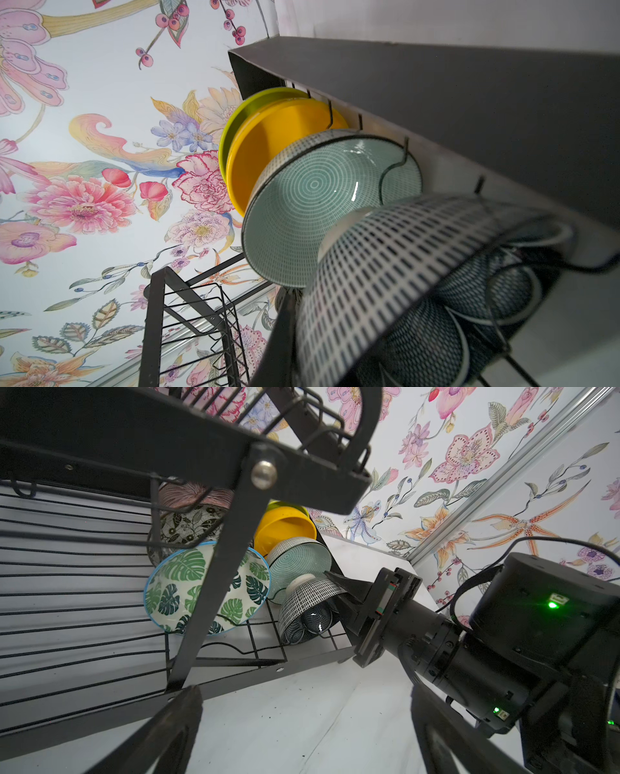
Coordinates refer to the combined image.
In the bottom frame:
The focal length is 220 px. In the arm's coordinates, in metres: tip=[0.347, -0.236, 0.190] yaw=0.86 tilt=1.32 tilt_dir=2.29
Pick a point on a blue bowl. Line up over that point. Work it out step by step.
Blue bowl: pixel (302, 605)
Going straight down, the gripper lands at: (213, 767)
Offset right in the image ≈ 0.041 m
Offset up in the image ≈ 0.125 m
Image right, in the arm's axes = (cos(yaw), sin(yaw)) = (cos(0.86), sin(0.86)) = (0.652, 0.758)
Image up, in the arm's axes = (-sin(yaw), cos(yaw)) = (-0.758, 0.652)
Move = offset right × image right + offset up × image up = 0.041 × (0.652, 0.758) + 0.125 × (-0.758, 0.652) = (-0.068, 0.113) m
New position = tip + move = (0.347, -0.236) + (-0.068, 0.113) = (0.279, -0.123) m
Length of the move = √((-0.068)² + 0.113²) = 0.132 m
Lined up to begin with (within 0.02 m)? 0.132 ≥ 0.02, so no
